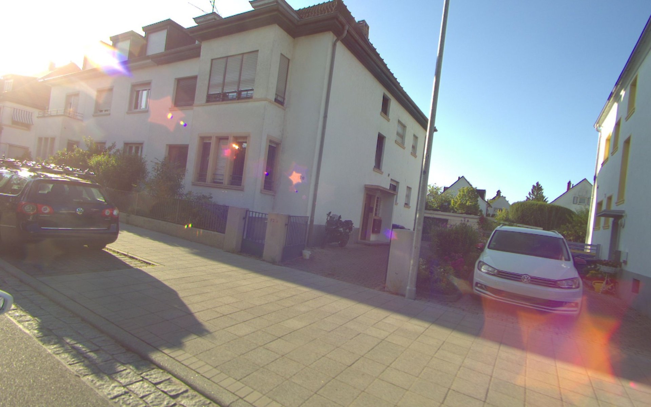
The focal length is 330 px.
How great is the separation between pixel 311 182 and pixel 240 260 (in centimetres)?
432

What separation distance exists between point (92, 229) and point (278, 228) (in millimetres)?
3738

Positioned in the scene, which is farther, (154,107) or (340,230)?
(154,107)

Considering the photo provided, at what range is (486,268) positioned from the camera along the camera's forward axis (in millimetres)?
6596

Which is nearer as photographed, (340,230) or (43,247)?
(43,247)

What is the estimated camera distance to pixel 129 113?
17740 mm

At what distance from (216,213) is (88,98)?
656 inches

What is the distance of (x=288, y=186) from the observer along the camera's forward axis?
39.1ft

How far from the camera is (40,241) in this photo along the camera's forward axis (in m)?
5.58

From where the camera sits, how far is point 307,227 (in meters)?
9.39

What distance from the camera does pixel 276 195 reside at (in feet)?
39.9

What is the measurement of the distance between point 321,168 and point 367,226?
510cm

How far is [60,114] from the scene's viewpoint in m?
22.4

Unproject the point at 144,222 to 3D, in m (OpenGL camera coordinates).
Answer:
(-6.04, -0.32, -11.10)

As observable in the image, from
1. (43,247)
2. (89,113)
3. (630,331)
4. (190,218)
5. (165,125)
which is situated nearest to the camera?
(43,247)

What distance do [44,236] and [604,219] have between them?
58.7 ft

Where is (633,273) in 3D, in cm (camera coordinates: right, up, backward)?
(832, -158, -909)

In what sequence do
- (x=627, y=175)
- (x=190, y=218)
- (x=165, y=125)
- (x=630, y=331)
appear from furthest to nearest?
(x=165, y=125) > (x=627, y=175) > (x=190, y=218) > (x=630, y=331)

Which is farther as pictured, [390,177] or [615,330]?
[390,177]

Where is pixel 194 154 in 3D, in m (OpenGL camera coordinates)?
(-5.23, 2.19, -13.18)

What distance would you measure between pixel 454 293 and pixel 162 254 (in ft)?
21.2

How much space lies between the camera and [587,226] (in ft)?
59.9

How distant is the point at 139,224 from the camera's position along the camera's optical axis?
11.3 m
